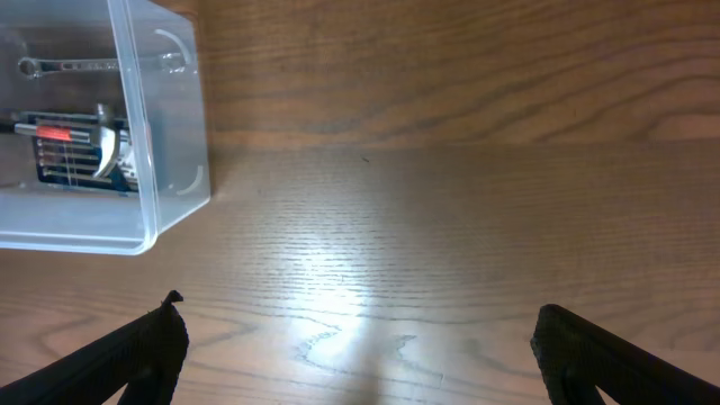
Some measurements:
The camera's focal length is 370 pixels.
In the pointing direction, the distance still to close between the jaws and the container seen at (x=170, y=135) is 25.7 centimetres.
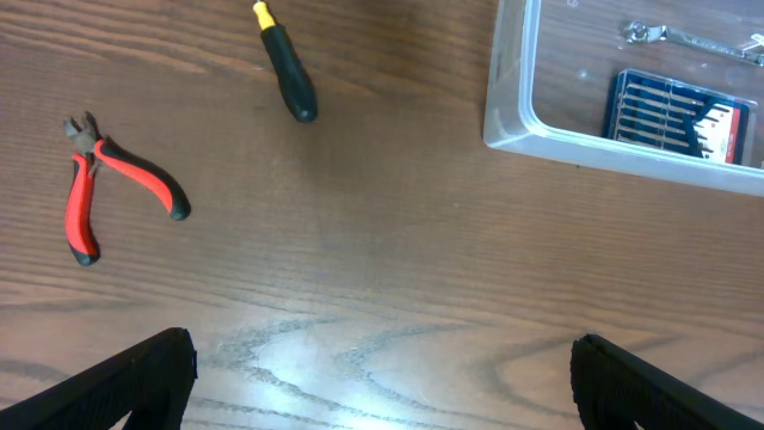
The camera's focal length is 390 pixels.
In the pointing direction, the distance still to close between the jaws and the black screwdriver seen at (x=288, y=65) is 24.9 centimetres.
